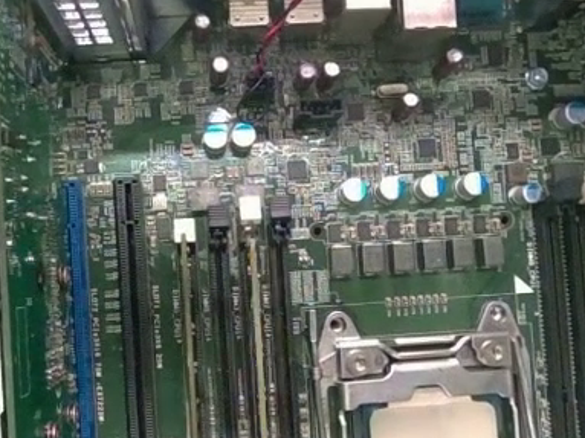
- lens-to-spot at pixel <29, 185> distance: 14.8 cm
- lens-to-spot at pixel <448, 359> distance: 20.7 cm
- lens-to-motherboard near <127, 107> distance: 20.6 cm
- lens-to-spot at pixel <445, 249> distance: 21.4 cm
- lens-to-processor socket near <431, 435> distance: 20.2 cm
